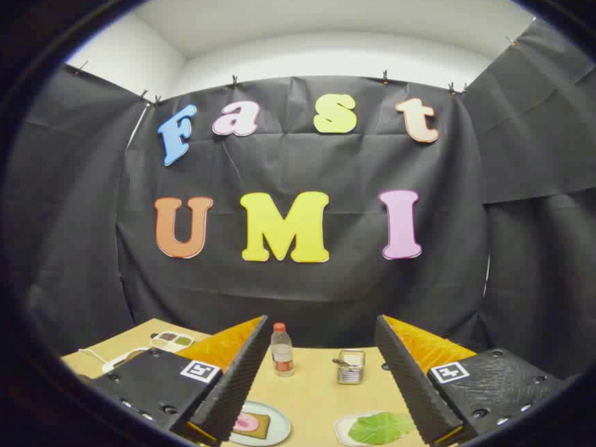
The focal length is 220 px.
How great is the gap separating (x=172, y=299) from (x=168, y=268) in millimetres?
173

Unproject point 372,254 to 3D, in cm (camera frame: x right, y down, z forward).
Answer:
(28.4, 13.8, 81.2)

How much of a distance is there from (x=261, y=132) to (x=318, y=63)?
0.600m

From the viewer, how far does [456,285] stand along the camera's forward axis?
70.8 centimetres

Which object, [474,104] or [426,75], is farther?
[426,75]

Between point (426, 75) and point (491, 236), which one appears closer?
point (491, 236)

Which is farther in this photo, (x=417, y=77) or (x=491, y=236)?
(x=417, y=77)

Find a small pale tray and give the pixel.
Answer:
[344, 430]

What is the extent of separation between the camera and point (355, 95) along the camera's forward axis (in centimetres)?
86.4

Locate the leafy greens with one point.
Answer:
(382, 428)

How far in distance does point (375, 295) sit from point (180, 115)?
1417 mm

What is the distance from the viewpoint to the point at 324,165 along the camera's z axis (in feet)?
2.832

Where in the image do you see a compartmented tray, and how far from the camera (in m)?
(172, 340), 0.632 m

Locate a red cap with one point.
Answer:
(279, 327)

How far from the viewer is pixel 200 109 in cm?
96.4

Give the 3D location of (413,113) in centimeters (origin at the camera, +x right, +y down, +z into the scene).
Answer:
(51.3, -59.0, 80.0)

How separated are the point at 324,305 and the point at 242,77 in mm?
1391

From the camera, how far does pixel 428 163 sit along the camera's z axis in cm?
77.5

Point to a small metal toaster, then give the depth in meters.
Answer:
[352,372], 0.453 meters

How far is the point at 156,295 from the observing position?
2.823 ft

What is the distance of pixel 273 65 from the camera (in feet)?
3.084

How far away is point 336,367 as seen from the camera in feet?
1.847

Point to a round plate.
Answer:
[275,428]
